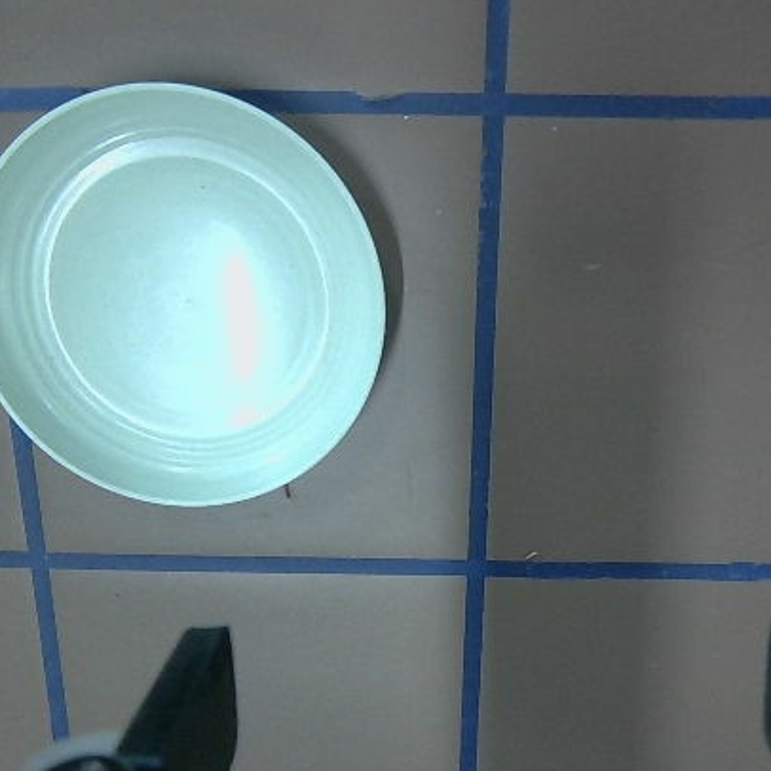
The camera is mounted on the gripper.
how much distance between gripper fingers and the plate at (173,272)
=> Measured at the fingertips, my distance to the plate is 319mm.
